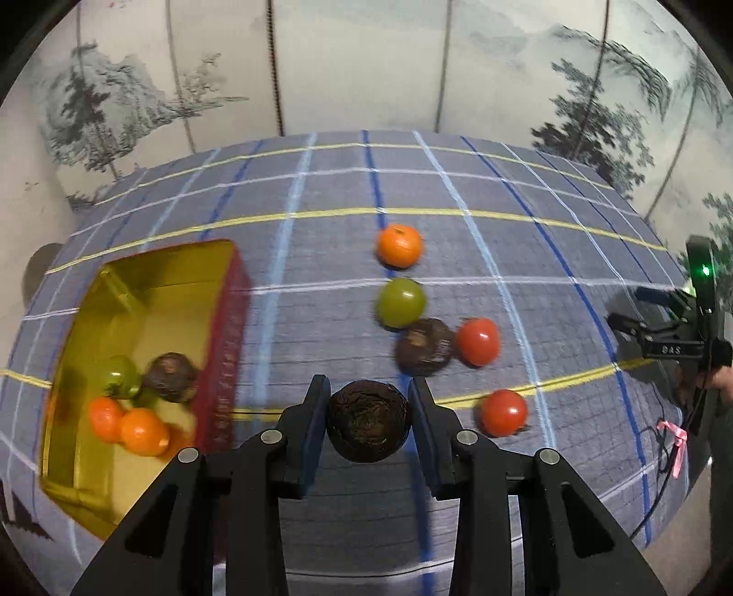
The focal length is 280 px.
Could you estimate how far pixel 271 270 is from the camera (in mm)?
246

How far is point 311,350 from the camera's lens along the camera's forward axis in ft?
0.654

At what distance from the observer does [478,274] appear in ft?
0.813

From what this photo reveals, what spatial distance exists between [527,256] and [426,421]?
0.257m

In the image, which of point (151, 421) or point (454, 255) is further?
point (454, 255)

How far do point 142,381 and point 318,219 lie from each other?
0.780ft

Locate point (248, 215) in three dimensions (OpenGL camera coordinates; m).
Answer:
(-0.143, 0.114, -0.301)

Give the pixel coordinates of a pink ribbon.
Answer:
(679, 460)

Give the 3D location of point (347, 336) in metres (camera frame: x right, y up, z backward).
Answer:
(-0.015, -0.019, -0.207)

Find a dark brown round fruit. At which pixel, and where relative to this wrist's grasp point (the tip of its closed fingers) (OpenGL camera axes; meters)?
(368, 422), offset (0.001, -0.008, 0.028)

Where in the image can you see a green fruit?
[120,376]

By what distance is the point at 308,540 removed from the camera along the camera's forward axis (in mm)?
121

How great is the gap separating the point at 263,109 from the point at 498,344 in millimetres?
923

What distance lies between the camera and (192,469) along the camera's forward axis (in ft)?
0.188

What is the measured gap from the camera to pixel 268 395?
0.582ft

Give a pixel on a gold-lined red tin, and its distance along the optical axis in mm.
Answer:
[232, 330], 178 mm

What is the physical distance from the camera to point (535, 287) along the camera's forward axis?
0.241 meters

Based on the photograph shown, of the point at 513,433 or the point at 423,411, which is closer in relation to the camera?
the point at 423,411

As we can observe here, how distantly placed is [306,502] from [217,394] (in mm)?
84

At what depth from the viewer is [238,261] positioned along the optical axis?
197 mm

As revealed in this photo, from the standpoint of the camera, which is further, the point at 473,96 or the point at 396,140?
the point at 473,96
